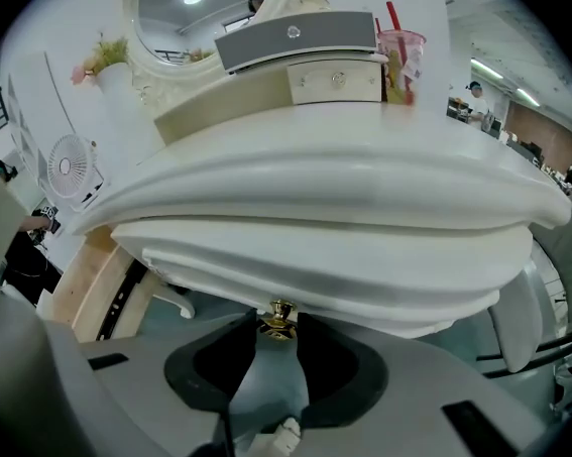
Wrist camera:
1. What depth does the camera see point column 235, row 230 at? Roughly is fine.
9 cm.
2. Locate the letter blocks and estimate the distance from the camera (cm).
I can't see the letter blocks here.
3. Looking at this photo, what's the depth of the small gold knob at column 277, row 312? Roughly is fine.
9 cm.
